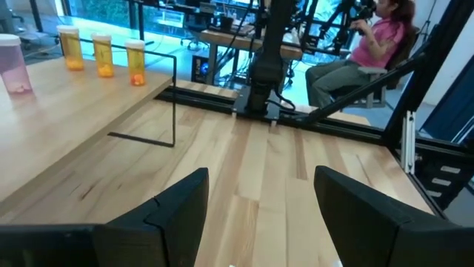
> Compute the distance along the gripper's forward axis from the finger tips to the pink bottle. In centimetres, please. Answer in a sentence.
The axial distance from the jaws to the pink bottle is 18.0 cm.
> The gripper should point straight at the pink bottle. How far must it move in each in-plane direction? In centimetres, please. Answer in a sentence.
Lining the jaws up with the pink bottle requires a translation of 26.7 cm to the left and 3.0 cm up.
> what correction lines the end effector up with the white cap at [13, 38]? horizontal and vertical
In centimetres, please. Answer in a sentence.
Getting the TCP in line with the white cap at [13, 38] takes 25.3 cm to the left and 6.6 cm up.
> Would the white cap at [13, 38] remain out ahead of the end effector after it moves 36 cm forward?
Nope.
